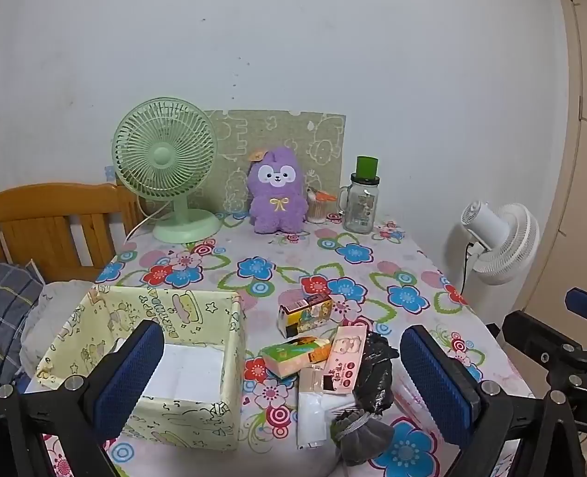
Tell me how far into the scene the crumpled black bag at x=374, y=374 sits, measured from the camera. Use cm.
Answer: Its depth is about 28.6 centimetres.
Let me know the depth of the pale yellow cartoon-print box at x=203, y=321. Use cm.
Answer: It's 32.1 centimetres away.
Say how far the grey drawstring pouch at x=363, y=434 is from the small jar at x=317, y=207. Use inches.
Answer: It's about 22.6 inches.
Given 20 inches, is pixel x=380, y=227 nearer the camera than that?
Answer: no
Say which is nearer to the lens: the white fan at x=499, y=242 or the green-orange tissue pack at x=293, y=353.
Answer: It looks like the green-orange tissue pack is nearer.
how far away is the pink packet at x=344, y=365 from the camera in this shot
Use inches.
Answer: Roughly 11.7 inches.
